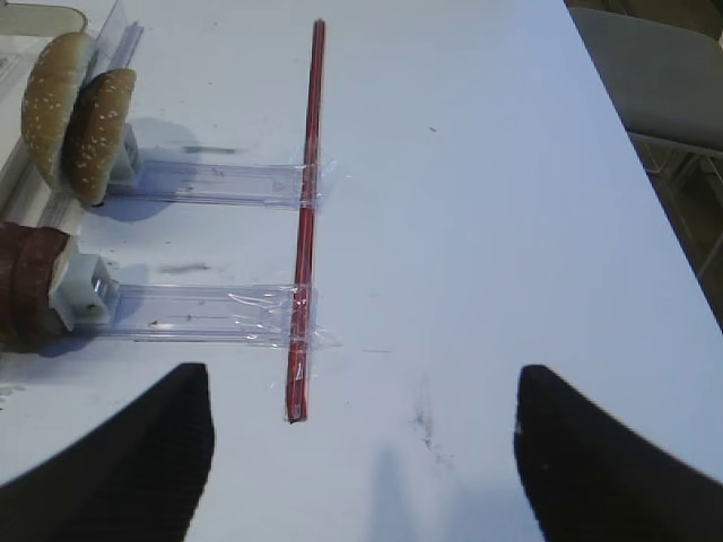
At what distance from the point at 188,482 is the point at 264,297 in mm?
219

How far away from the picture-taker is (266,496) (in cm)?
25.8

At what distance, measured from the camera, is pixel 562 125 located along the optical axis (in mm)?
448

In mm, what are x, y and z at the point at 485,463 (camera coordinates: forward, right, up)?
(276, 60, -104)

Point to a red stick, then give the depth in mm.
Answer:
[306,216], 362 mm

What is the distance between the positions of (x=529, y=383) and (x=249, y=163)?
316mm

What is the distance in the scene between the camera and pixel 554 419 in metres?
0.098

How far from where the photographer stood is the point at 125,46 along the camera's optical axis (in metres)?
0.464

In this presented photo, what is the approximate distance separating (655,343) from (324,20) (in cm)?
39.1

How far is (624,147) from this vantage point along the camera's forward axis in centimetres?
43.7

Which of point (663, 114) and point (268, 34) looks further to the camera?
point (663, 114)

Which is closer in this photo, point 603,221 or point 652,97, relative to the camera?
point 603,221

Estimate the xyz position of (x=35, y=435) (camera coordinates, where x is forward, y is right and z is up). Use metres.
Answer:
(0.269, -0.159, -0.088)

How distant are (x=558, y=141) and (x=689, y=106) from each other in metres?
0.727

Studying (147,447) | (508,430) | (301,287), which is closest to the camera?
(147,447)

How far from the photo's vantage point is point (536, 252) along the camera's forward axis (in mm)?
361

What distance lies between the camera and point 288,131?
415 mm

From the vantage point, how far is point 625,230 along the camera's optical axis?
1.245ft
